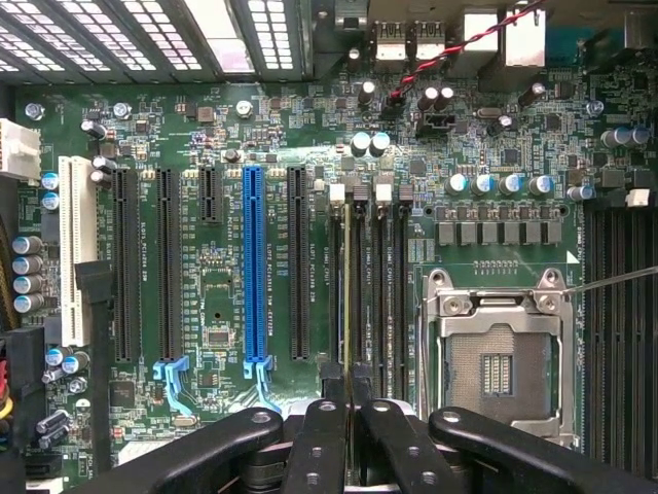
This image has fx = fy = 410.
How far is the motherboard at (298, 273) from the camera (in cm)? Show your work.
True size ≈ 26.7 cm
Edges: (40, 286), (587, 259)
Size in the image = sqrt((587 - 40)^2 + (286 - 259)^2) = 548 px
Distance = focal length * true size / size in the image = 410 * 26.7 / 548 = 20.0 cm
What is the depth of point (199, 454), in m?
0.083
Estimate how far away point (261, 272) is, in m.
0.187
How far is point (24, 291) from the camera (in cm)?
18.6
